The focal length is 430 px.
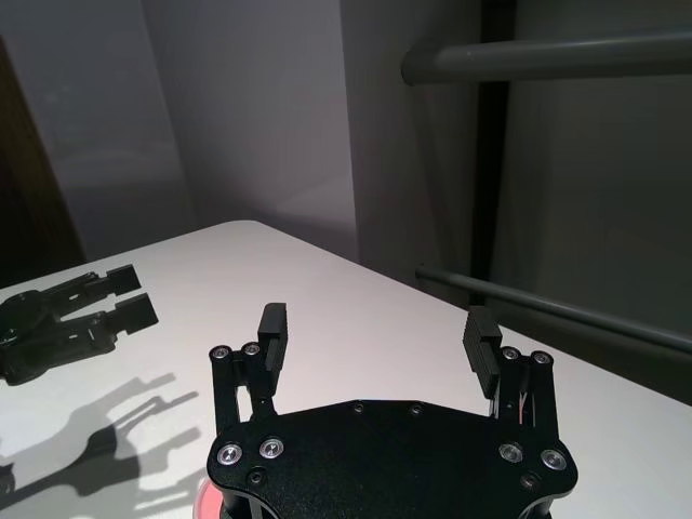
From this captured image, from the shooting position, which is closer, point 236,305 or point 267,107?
point 236,305

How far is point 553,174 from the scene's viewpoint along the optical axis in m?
0.759

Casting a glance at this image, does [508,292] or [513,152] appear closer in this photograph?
[508,292]

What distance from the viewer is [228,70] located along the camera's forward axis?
27.56 inches

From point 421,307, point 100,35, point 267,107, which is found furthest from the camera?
point 100,35

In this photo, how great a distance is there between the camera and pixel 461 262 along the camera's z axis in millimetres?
941

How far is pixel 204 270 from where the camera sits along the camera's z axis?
1.856 feet

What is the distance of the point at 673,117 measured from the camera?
606 mm

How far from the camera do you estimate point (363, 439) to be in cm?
10.6

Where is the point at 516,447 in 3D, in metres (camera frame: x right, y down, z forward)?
(0.041, 0.045, 0.104)

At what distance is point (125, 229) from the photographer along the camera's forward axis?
0.962 metres

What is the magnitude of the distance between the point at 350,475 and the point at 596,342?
85.3cm

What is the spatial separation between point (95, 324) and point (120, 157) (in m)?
0.820

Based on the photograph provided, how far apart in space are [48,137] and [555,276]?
101.4 centimetres

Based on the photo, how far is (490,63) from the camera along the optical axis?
0.552m

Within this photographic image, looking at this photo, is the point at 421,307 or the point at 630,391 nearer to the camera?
the point at 630,391

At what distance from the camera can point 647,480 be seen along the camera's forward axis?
251 millimetres

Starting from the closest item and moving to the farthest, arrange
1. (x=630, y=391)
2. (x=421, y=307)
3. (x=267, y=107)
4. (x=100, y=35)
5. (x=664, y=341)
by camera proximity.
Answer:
(x=630, y=391)
(x=421, y=307)
(x=664, y=341)
(x=267, y=107)
(x=100, y=35)

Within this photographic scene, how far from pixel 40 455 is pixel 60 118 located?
0.739 metres

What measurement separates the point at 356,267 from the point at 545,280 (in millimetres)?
489

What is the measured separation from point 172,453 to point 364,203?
0.426 m

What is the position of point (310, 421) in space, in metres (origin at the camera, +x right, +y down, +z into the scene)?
(-0.010, 0.041, 0.111)

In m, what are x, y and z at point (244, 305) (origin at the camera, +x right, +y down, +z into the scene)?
(-0.115, 0.046, 0.477)
